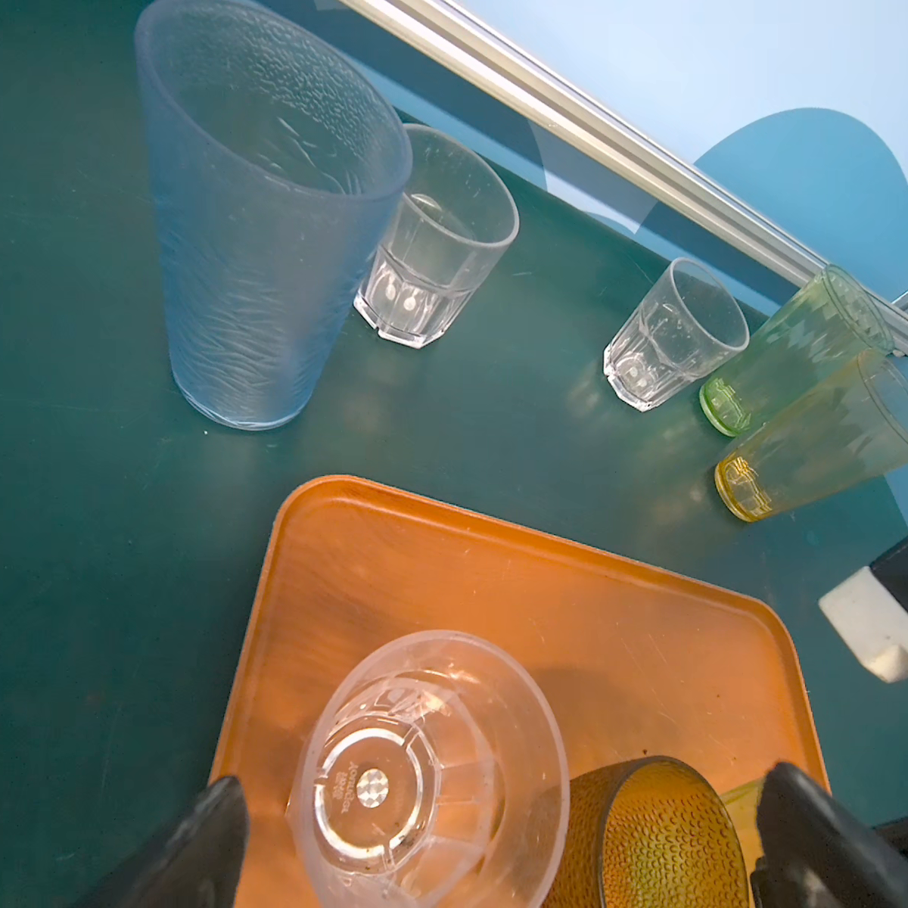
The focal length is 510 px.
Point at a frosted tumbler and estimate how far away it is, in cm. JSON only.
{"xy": [277, 140], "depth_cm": 20.3}
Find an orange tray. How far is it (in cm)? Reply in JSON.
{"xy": [660, 660], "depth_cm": 32.8}
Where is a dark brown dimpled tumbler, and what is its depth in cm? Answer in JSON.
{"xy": [655, 853], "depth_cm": 18.6}
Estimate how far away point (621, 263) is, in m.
0.53
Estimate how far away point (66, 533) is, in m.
0.20
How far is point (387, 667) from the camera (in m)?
0.17
